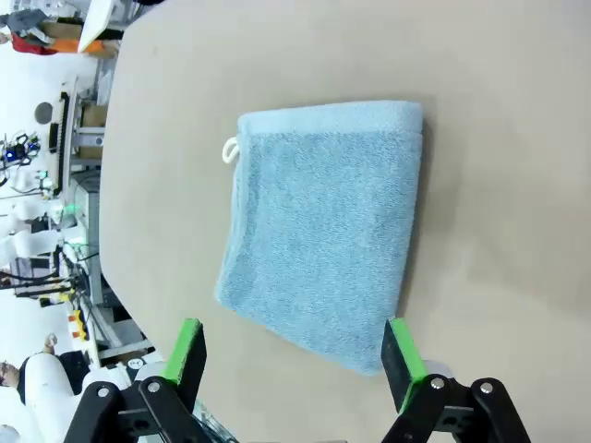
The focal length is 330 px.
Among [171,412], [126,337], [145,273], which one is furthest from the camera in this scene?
[126,337]

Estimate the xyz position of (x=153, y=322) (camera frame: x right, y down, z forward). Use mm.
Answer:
(-240, 157, 510)

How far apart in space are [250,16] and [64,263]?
220.0 cm

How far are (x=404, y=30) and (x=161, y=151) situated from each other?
1.214 feet

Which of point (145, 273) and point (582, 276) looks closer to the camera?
point (582, 276)

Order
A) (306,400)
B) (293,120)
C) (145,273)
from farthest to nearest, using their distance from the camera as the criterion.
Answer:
(145,273) > (306,400) > (293,120)

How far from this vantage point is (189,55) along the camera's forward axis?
0.39m

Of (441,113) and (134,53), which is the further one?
(134,53)

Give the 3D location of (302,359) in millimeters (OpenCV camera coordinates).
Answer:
(4, 114, 277)

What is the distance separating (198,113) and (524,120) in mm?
338

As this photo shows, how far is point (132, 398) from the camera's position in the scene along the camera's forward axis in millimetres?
85

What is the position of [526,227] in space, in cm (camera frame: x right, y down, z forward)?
(12.6, -0.1, 15.4)

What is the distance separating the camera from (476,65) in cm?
16.4

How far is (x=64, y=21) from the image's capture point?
7.231 ft

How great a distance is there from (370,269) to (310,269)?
5.3cm

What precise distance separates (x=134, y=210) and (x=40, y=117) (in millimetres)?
3298

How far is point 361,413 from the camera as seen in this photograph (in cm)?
23.6

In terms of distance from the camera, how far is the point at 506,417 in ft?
0.23

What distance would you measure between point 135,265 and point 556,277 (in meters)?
0.60

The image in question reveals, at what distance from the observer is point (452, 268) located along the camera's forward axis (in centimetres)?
18.6

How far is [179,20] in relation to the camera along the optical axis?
0.41 metres

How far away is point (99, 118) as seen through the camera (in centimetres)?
296.6
